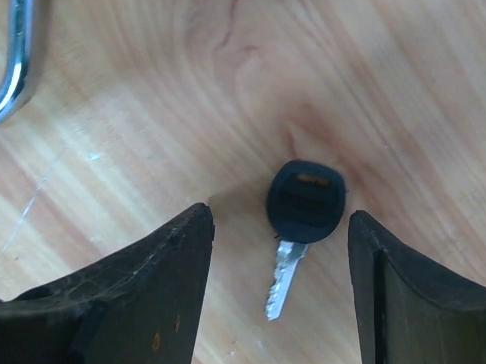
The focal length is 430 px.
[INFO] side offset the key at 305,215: right by 0.9cm
